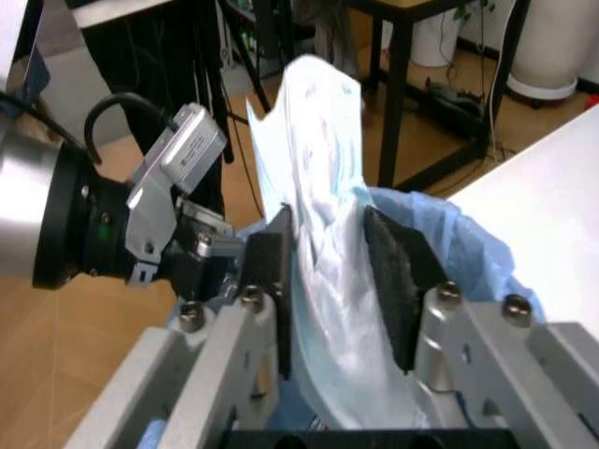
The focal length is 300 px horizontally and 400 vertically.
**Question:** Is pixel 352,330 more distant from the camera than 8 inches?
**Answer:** no

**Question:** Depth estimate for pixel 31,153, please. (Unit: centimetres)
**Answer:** 20.8 centimetres or so.

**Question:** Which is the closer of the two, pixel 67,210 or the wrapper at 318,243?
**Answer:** The wrapper at 318,243 is closer to the camera.

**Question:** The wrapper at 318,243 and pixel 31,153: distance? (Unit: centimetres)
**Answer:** That's roughly 21.2 centimetres.

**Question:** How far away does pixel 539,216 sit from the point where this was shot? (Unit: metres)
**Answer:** Somewhere near 0.426 metres.

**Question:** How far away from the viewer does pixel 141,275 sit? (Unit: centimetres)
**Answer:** Around 26.7 centimetres.

